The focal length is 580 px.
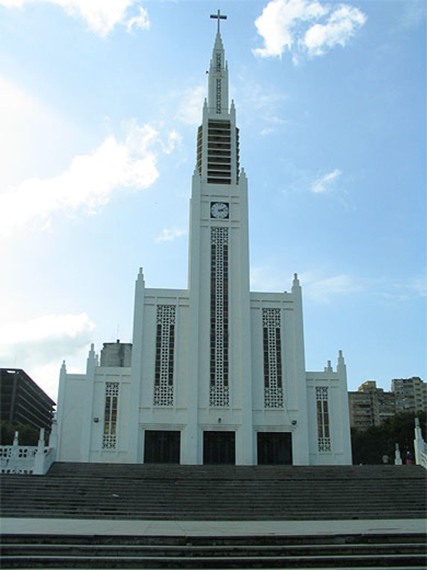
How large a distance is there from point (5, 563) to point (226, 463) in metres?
23.3

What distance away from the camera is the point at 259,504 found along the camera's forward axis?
21469mm

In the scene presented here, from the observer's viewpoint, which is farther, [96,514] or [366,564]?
[96,514]

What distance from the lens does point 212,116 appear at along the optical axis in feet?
134

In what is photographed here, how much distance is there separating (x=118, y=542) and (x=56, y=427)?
19921 millimetres

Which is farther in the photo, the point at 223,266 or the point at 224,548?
the point at 223,266

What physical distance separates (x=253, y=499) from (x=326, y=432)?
42.6ft

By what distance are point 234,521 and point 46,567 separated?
9114 mm

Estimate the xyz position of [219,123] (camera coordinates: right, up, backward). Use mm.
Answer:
(404, 11293, -40594)

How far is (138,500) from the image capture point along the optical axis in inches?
862

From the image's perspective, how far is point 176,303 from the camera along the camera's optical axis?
116 feet

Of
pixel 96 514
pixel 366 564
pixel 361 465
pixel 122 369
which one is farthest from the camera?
pixel 122 369

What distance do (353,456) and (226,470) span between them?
34.9 metres

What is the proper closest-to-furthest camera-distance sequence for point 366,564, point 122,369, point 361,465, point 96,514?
point 366,564 → point 96,514 → point 361,465 → point 122,369

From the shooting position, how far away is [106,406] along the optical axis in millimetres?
33406

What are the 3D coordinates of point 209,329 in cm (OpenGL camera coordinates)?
(-22, -264, -3469)

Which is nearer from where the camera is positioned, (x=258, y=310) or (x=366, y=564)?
(x=366, y=564)

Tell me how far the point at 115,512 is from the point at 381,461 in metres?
44.9

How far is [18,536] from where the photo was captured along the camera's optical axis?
12117 millimetres

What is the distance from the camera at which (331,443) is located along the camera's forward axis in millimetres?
33844

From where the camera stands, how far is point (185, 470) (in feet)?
88.6

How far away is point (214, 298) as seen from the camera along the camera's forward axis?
117 ft

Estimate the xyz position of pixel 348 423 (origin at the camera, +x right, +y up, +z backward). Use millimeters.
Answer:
(7835, -8022, -33656)
